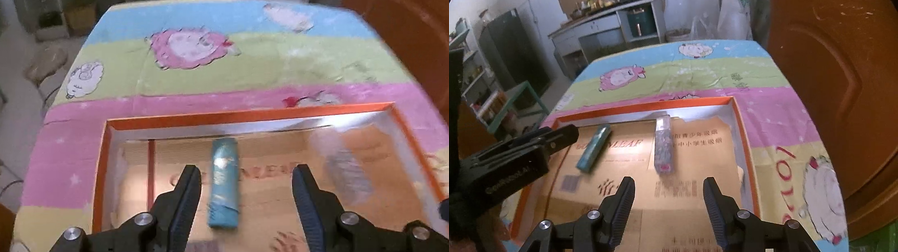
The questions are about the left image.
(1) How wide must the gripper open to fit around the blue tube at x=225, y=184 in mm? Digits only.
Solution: 21
